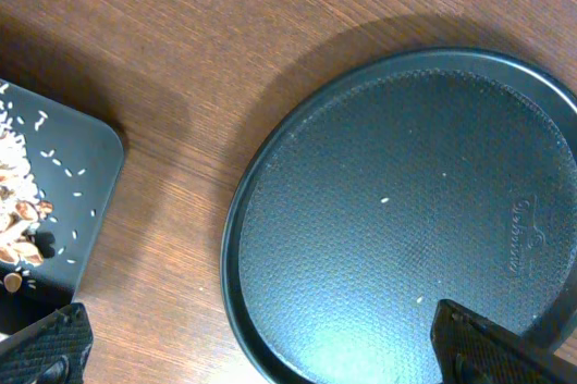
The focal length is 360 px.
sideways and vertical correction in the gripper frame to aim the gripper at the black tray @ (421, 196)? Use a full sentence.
The gripper should go 14.3 cm to the right and 6.9 cm down.
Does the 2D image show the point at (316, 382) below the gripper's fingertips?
Yes.
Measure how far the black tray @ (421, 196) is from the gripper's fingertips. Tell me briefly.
The gap is 27.0 cm.
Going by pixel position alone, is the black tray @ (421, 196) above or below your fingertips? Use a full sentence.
The black tray @ (421, 196) appears above the fingertips in the shot.
